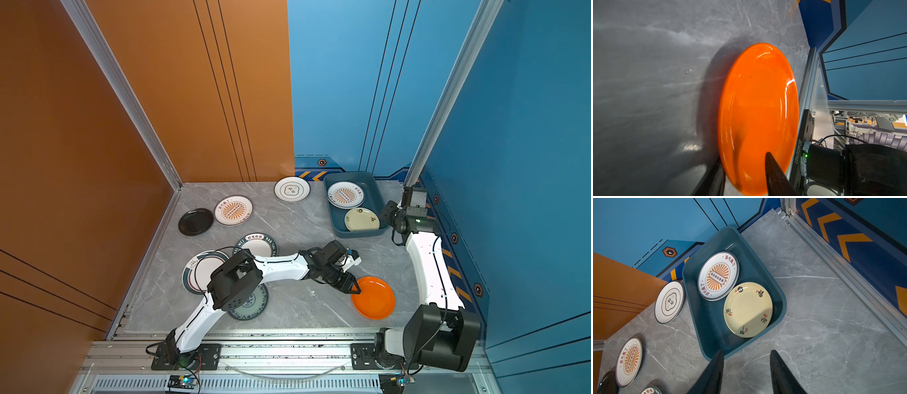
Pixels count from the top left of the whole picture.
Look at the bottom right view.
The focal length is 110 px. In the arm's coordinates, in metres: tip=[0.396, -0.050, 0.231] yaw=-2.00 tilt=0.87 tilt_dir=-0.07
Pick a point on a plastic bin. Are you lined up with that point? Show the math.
Plastic bin: pixel (711, 333)
Spot straight below the gripper: (779, 342)
Error right in the image ≈ -0.199 m
Error up in the image ≈ 0.020 m
Image right, in the arm's axes = (cos(yaw), sin(yaw)) = (cos(-2.00), sin(-2.00)) = (-0.416, -0.909)
Image up, in the arm's axes = (-sin(yaw), cos(yaw)) = (0.909, -0.416)
Move = error right · image right + error up · image up = -0.199 · (-0.416, -0.909) + 0.020 · (0.909, -0.416) = (0.101, 0.173) m
Goal = tip + move = (0.396, -0.050) + (0.101, 0.173) = (0.497, 0.123) m
Length of the move = √(0.101² + 0.173²) = 0.200 m
Lined up (within 0.02 m)? 0.200 ≥ 0.02, so no
